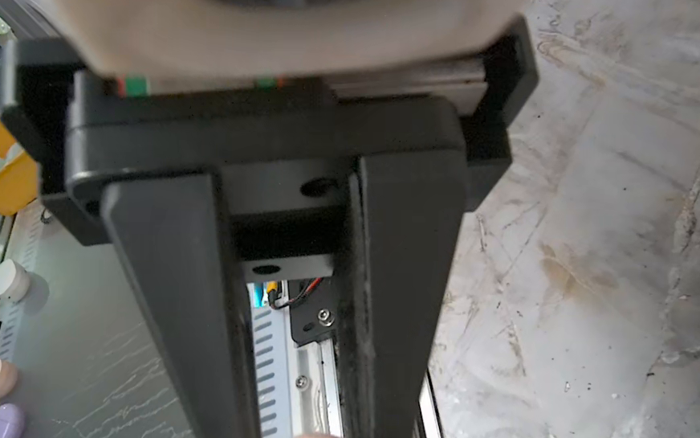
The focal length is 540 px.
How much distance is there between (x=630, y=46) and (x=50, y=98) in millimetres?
442

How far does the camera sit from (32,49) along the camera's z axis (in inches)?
3.94

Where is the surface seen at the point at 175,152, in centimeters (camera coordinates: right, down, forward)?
(-3.0, -1.0, 9.3)

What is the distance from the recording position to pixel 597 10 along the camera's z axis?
47.6 centimetres

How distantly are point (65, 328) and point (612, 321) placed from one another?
54.2 cm

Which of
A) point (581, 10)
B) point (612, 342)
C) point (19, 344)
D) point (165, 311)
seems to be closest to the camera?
point (165, 311)

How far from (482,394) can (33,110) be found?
0.30 meters

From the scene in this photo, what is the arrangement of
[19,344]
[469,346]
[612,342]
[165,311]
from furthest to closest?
[19,344], [469,346], [612,342], [165,311]

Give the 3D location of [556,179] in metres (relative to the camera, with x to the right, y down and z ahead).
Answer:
(0.148, -0.023, 0.405)

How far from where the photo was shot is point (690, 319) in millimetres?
312

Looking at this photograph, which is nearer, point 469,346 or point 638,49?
point 469,346

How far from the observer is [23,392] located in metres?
0.55

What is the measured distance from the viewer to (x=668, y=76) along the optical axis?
0.41m

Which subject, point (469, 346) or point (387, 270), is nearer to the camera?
point (387, 270)

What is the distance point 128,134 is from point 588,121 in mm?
393

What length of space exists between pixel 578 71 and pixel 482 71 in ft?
1.24

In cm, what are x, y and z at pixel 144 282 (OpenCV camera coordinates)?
(-3.5, 1.0, 8.9)

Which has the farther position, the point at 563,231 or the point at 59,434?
the point at 59,434

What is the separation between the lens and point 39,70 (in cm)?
9.9

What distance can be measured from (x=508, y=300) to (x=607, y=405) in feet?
0.29

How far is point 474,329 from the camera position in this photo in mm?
367

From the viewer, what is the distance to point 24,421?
1.701ft

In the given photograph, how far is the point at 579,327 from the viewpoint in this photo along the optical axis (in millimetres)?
336
